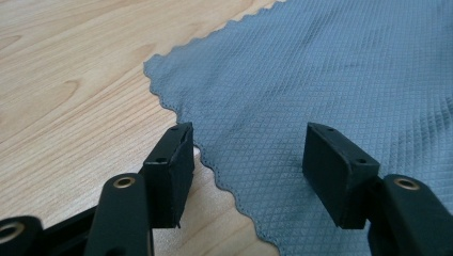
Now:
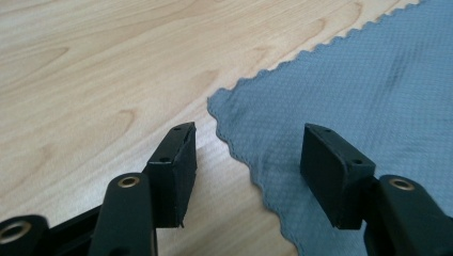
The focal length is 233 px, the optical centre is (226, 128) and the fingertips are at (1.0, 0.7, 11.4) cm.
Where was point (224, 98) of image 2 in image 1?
[159, 62]
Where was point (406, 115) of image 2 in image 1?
[318, 64]
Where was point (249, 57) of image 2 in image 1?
[184, 31]
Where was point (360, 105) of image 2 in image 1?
[279, 59]
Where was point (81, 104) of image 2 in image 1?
[31, 78]
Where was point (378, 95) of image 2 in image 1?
[295, 51]
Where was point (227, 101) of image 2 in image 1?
[160, 64]
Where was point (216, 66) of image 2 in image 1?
[154, 40]
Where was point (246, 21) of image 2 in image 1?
[183, 4]
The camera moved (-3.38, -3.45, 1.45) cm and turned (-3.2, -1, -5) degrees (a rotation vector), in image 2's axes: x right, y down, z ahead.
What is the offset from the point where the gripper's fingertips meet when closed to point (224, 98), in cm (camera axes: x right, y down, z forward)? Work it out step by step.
In image 1: (159, 62)
Lens distortion: small
Without the rotation = (159, 62) rotated by (3.2, 1, 5) degrees = (169, 43)
Disparity in x = 169 - 224 = -55 px
Pixels from centre = 169 - 226 = -57 px
Depth = (focal length * move right - pixels from centre * move ahead) / disparity = (233 * (-3.38) - (-57) * 1.45) / (-55) = (-787.54 - (-82.65)) / (-55) = -704.89 / (-55) = 12.8 cm
Right of the camera = (x - centre x) * depth / focal length = (224 - 226) * 12.8 / 233 = -0.1 cm
Down from the camera = (y - centre y) * depth / focal length = (98 - 128) * 12.8 / 233 = -1.6 cm
Offset = (right, down, depth) - fingertips = (-0.1, -1.6, 12.8) - (1.0, 0.7, 11.4) = (-1.1, -2.3, 1.4) cm
Is that point where the fingertips would close? no
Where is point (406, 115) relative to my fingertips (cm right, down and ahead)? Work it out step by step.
In image 1: (318, 64)
Lens distortion: small
Without the rotation = (318, 64) rotated by (3.2, 1, 5) degrees = (330, 58)
Disparity in x = 330 - 406 = -76 px
Pixels from centre = 330 - 226 = 104 px
Depth = (focal length * move right - pixels from centre * move ahead) / disparity = (233 * (-3.38) - 104 * 1.45) / (-76) = (-787.54 - 150.8) / (-76) = -938.34 / (-76) = 12.3 cm
Right of the camera = (x - centre x) * depth / focal length = (406 - 226) * 12.3 / 233 = 9.5 cm
Down from the camera = (y - centre y) * depth / focal length = (115 - 128) * 12.3 / 233 = -0.7 cm
Offset = (right, down, depth) - fingertips = (9.5, -0.7, 12.3) - (1.0, 0.7, 11.4) = (8.5, -1.4, 0.9) cm
Is that point where the fingertips would close? no
